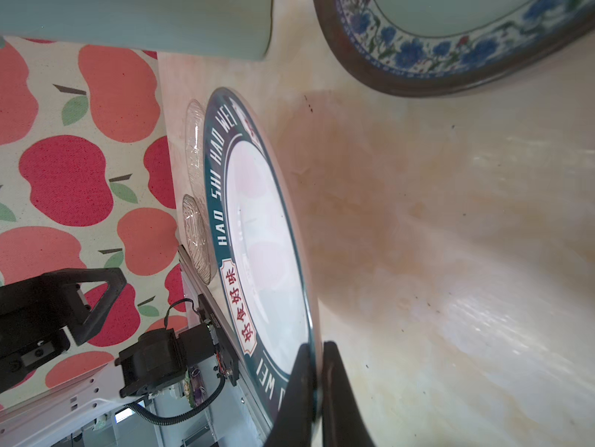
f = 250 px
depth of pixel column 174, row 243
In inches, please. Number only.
29.6
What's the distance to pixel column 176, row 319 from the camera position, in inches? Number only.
33.3
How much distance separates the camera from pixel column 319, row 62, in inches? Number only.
6.2
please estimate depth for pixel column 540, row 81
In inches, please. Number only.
3.0
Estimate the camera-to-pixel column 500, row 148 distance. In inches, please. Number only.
3.5
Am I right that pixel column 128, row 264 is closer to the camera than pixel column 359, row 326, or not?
no
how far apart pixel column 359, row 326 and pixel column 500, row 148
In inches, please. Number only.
5.2
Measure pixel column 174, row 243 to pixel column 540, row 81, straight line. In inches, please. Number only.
31.7
